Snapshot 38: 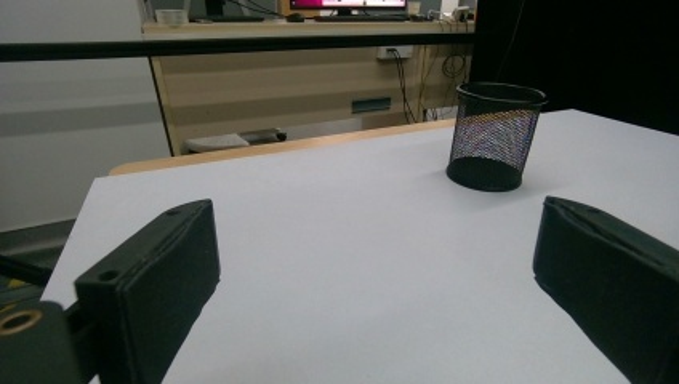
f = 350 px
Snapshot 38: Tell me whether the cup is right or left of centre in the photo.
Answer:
Right.
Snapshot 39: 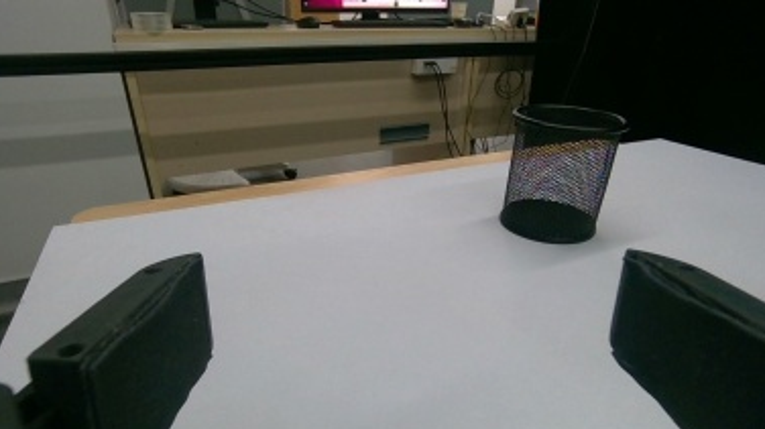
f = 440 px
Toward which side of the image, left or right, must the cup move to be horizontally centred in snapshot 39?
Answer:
Left.
